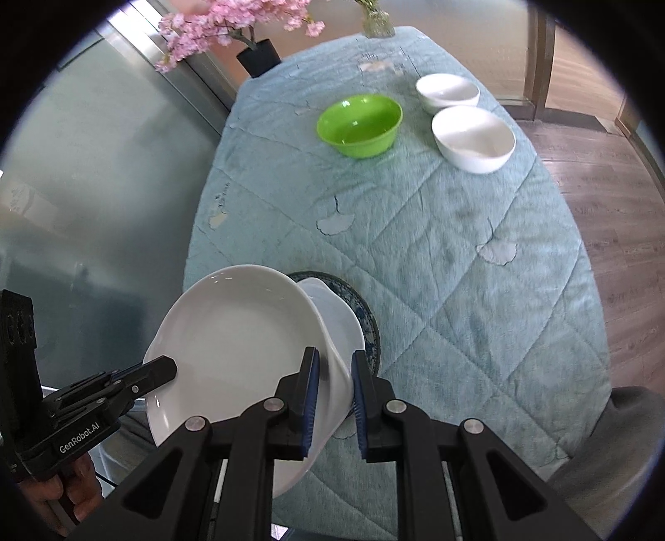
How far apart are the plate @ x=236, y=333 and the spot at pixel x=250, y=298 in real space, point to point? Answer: roughly 0.9 inches
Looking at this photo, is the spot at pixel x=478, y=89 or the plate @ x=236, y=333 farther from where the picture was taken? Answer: the spot at pixel x=478, y=89
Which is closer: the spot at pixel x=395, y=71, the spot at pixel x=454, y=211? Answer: the spot at pixel x=454, y=211
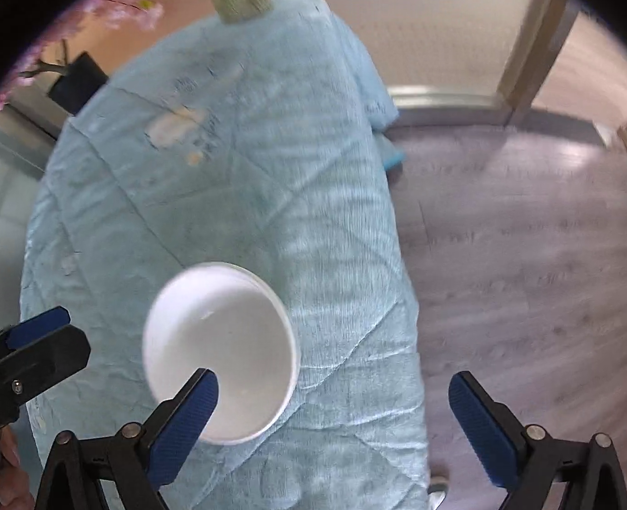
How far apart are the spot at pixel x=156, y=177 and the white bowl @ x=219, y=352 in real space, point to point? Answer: roughly 7.4 inches
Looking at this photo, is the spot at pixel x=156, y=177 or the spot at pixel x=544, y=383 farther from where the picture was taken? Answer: the spot at pixel x=544, y=383
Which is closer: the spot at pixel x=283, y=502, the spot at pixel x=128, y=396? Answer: the spot at pixel x=283, y=502
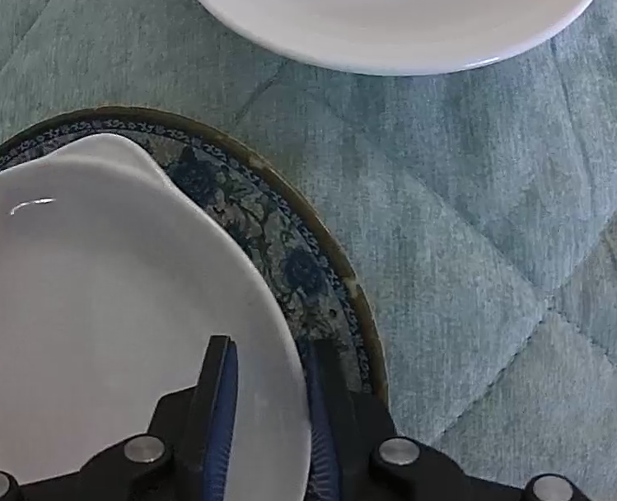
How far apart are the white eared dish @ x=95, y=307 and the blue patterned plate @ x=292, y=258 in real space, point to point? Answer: roughly 2.4 inches
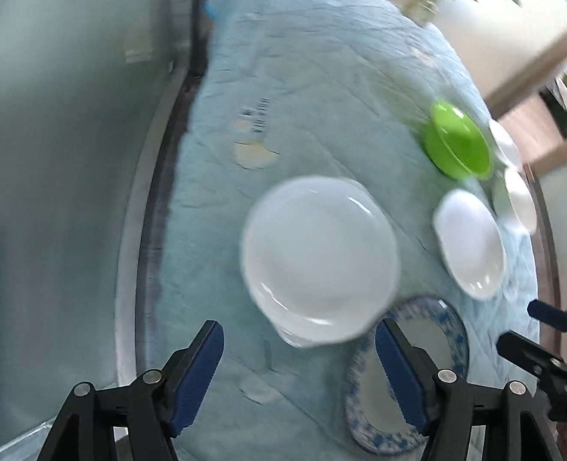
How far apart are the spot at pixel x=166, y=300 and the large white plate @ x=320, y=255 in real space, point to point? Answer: roughly 5.7 inches
